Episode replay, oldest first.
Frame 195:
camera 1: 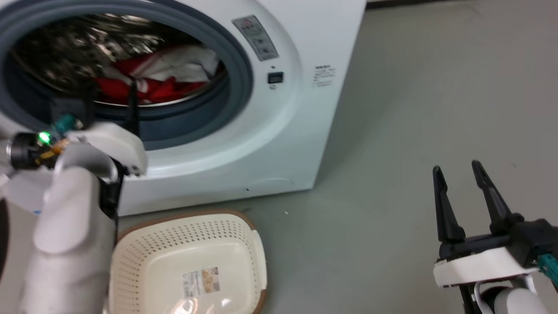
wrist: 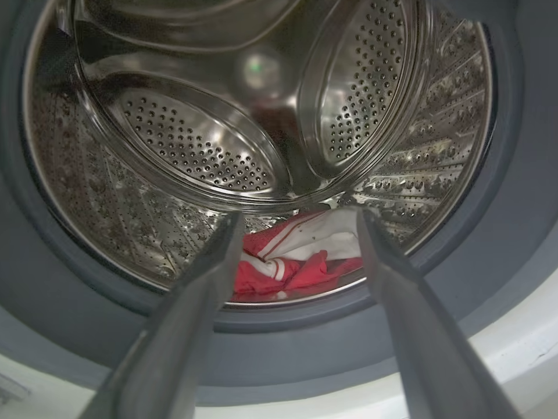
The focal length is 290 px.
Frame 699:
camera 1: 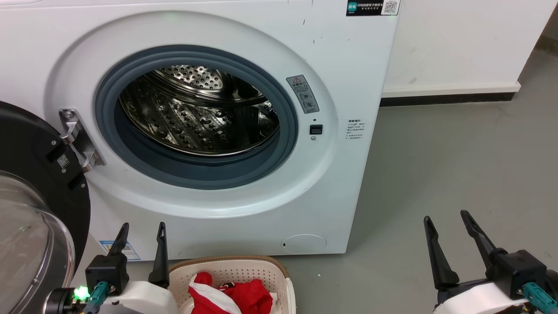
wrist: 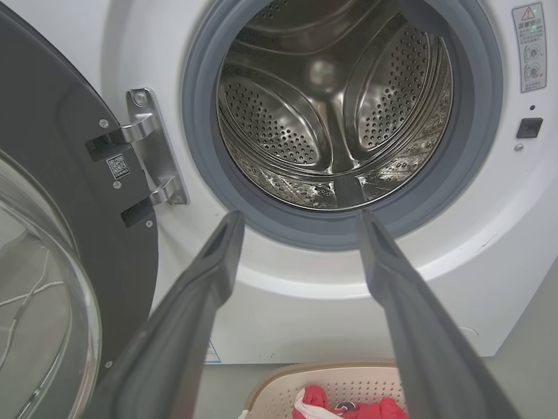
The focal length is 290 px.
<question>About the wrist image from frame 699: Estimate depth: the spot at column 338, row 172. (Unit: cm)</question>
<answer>75.5</answer>
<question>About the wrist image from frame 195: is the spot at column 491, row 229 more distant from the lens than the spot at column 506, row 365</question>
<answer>No</answer>
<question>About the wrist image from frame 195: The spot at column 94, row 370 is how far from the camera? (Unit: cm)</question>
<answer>19.5</answer>
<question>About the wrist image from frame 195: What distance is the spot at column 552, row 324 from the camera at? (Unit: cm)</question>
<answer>21.3</answer>
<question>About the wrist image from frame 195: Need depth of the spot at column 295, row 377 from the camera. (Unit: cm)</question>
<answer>24.3</answer>
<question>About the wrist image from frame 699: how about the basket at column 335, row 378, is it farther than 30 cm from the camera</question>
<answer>Yes</answer>
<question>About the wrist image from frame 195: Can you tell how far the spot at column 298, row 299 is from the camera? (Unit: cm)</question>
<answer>31.4</answer>
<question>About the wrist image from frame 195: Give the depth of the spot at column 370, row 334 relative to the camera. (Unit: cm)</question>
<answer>25.1</answer>
